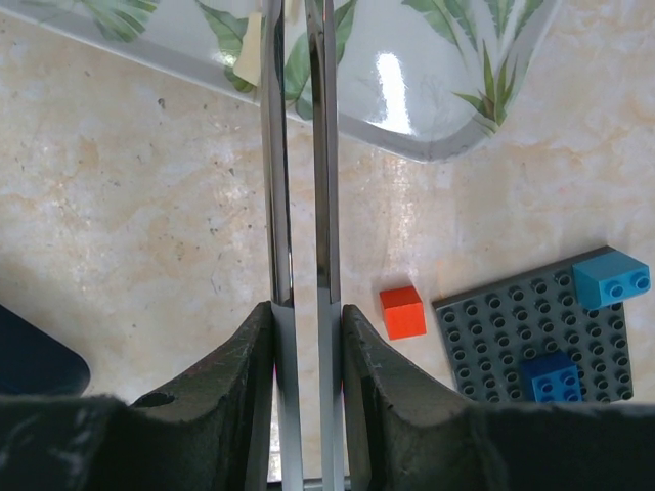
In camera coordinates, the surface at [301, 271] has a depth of 0.303 m.
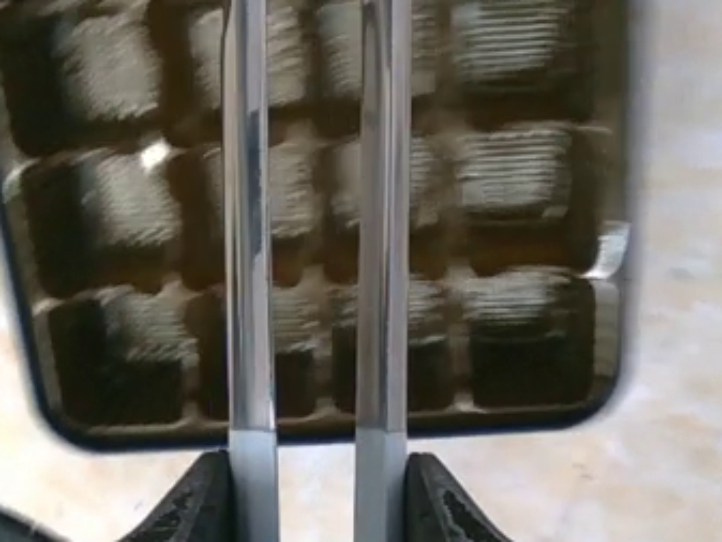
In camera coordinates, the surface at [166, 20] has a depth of 0.262 m.
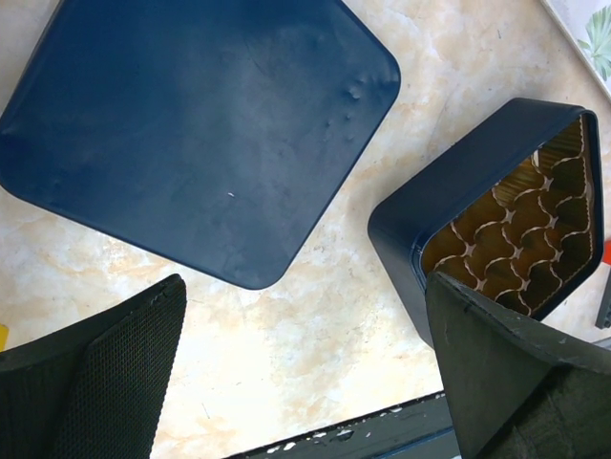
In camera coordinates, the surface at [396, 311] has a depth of 0.381 m.
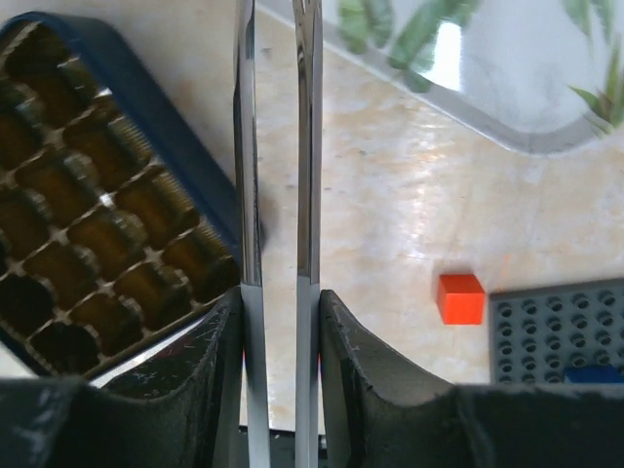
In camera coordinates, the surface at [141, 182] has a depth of 0.254 m.
